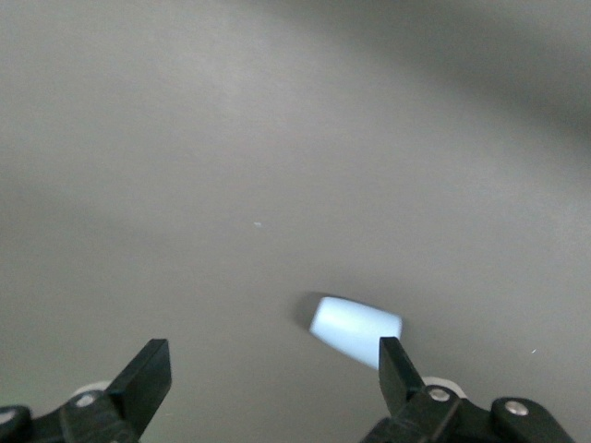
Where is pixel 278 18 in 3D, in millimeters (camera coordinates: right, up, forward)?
(-27, 275, 472)

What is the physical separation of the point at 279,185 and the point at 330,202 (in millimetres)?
76

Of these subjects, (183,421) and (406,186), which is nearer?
(406,186)

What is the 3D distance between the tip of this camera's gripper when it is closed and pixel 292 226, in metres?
0.359

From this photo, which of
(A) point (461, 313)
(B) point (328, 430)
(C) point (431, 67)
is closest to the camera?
(C) point (431, 67)

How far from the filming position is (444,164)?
1.607ft

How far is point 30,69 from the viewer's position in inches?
19.77

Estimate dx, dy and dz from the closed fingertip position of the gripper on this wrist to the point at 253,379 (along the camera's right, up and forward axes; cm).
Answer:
(-6.0, -18.0, 39.5)

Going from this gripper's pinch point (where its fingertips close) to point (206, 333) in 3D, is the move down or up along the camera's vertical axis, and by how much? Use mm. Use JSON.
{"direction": "down", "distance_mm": 105}

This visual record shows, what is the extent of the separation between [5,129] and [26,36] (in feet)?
0.442

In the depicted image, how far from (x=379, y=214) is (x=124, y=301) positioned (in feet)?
1.341

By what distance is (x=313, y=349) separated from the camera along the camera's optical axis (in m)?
0.545

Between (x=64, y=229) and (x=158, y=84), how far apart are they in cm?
26.2

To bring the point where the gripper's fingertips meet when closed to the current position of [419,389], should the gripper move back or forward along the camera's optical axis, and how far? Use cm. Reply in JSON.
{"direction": "back", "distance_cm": 5.2}

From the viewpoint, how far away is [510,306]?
51.6 centimetres

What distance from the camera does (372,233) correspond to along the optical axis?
51.2 cm

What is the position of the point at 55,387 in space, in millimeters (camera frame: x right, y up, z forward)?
(-398, -266, 582)

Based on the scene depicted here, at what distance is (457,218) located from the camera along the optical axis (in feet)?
1.643

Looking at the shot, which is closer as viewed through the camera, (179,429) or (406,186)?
(406,186)

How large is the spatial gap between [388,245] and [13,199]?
0.564 meters

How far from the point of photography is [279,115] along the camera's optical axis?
1.616 ft

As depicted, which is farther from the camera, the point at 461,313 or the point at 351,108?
the point at 461,313

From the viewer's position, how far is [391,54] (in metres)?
0.471

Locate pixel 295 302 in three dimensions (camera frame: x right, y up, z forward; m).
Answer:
(-0.005, -0.115, 0.535)

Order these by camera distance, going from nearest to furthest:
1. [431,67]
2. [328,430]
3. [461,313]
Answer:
1. [431,67]
2. [461,313]
3. [328,430]

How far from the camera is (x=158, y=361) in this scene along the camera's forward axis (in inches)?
5.51

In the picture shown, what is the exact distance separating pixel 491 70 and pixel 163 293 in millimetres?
558
